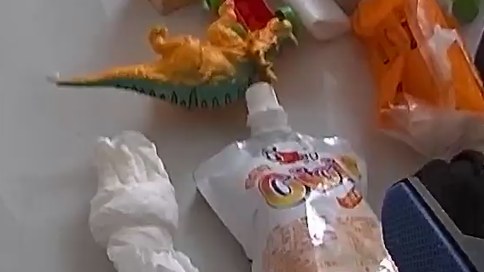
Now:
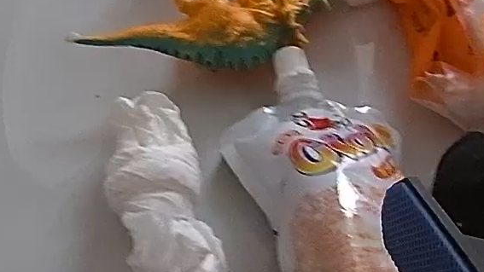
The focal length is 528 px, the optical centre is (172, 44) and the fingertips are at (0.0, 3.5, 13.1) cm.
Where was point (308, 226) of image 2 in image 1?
[279, 256]
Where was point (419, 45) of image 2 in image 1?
[384, 77]
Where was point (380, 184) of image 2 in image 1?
[347, 212]
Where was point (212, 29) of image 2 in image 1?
[185, 69]
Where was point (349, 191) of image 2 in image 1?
[317, 221]
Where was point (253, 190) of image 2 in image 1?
[228, 221]
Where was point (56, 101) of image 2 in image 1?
[40, 142]
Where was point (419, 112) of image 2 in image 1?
[385, 143]
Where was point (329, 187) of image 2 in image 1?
[297, 218]
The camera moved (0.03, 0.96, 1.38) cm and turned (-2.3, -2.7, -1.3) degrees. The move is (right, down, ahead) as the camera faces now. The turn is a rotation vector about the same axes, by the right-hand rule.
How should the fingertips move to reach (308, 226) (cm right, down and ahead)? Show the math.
Match in image 1: (279, 256)
Lens distortion: too large to triangulate
Depth ≈ 15.8 cm
Right of the camera ≈ 4.4 cm
Down from the camera ≈ 5.9 cm
From the fingertips = (right, down, depth) − fingertips = (4.4, 5.9, 15.8) − (0.0, 3.5, 13.1) = (4.4, 2.4, 2.7) cm
Between the fingers? no
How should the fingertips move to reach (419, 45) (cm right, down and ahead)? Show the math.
Match in image 1: (384, 77)
Lens distortion: too large to triangulate
Depth ≈ 24.4 cm
Right of the camera ≈ 12.4 cm
Down from the camera ≈ 0.1 cm
From the fingertips = (right, down, depth) − fingertips = (12.4, 0.1, 24.4) − (0.0, 3.5, 13.1) = (12.4, -3.4, 11.3) cm
Between the fingers? no
